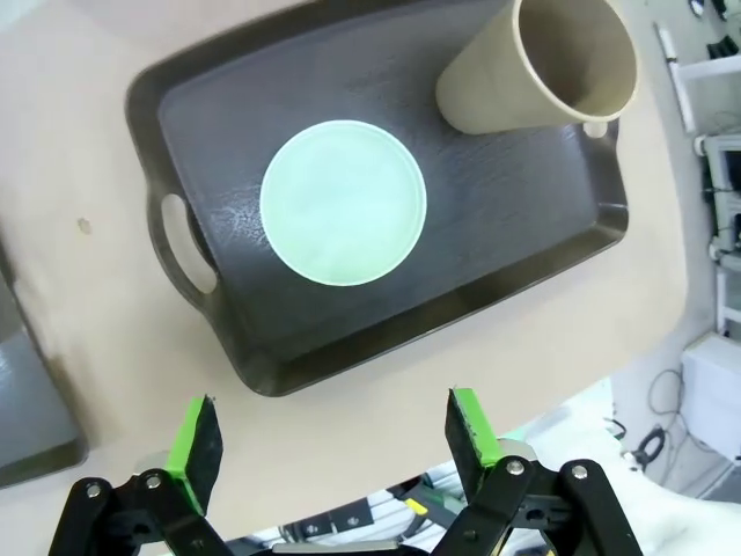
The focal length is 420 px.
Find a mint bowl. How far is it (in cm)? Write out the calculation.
Pixel: (344, 203)
Endpoints: (259, 203), (426, 203)
Size in the image = 426 − 259 = 167 px
True size ≈ 11.4 cm
Depth = focal length × true size / size in the image = 420 × 11.4 / 167 = 28.7 cm
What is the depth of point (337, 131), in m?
0.270
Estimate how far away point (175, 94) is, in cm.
29.3
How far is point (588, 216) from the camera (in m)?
0.370
